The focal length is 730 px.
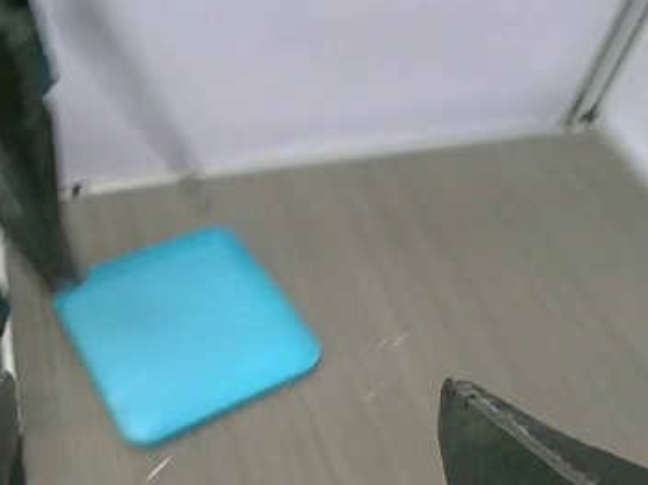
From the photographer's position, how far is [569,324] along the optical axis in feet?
2.293

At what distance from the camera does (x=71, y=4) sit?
656mm

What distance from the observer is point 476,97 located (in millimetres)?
916

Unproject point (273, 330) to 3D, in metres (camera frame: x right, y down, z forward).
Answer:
(-0.046, 0.078, 0.639)

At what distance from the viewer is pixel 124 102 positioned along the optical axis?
0.752m

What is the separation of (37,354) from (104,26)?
0.316 metres

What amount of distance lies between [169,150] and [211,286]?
0.721 ft

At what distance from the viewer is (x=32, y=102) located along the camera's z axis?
0.769 feet

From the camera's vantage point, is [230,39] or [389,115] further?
[389,115]

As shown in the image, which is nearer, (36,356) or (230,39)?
(36,356)

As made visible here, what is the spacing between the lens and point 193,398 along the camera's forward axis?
1.898ft

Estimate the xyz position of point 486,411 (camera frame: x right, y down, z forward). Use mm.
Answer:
(27, 28, 123)

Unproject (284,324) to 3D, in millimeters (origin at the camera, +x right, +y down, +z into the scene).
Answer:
(-36, 74, 645)

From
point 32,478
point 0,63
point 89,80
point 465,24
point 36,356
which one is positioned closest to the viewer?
point 0,63

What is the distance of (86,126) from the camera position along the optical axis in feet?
2.478

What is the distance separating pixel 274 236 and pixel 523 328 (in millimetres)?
249

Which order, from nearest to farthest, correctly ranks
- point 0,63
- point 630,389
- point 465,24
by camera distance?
point 0,63 < point 630,389 < point 465,24

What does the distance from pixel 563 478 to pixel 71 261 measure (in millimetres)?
230

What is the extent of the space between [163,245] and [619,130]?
1.905ft

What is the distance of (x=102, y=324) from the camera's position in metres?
0.616

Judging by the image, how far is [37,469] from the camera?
51.5 cm

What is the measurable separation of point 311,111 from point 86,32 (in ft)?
0.890

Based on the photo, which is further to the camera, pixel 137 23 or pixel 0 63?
pixel 137 23
